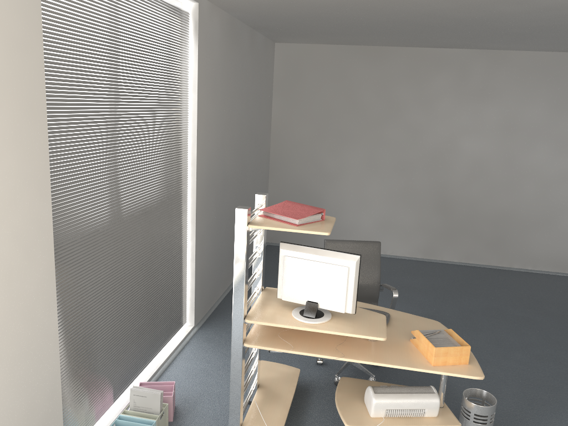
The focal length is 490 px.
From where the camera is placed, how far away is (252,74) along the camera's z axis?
5928 mm

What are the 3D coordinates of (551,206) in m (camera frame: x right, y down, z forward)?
(3.68, -0.09, 6.79)

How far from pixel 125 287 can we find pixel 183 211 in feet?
3.61

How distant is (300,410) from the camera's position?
3.56 m

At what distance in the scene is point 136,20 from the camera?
3.22 metres

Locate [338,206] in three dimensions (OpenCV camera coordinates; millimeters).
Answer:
(807, -95, 7338)

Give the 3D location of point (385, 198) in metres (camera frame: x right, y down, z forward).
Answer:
(1.48, -0.21, 7.19)

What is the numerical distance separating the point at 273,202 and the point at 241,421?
4.64 m

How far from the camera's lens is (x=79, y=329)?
9.44 feet

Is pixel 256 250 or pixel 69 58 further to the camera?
pixel 256 250

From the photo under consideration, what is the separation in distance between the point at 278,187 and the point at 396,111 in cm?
203

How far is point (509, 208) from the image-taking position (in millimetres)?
6892

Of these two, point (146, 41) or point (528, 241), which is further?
point (528, 241)

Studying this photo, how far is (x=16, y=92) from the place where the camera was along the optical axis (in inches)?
83.3

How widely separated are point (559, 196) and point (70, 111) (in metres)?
6.42

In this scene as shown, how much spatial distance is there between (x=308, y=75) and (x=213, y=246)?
3.23 metres

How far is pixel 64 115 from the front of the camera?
257 centimetres

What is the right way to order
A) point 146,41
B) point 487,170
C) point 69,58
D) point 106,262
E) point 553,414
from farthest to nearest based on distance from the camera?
1. point 487,170
2. point 553,414
3. point 146,41
4. point 106,262
5. point 69,58

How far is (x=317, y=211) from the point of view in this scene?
2.97 metres

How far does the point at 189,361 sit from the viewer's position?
4133 mm

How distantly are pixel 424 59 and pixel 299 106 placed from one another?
183cm

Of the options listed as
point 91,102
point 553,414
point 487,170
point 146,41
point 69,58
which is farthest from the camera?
point 487,170

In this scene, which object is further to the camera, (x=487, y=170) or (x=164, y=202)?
(x=487, y=170)
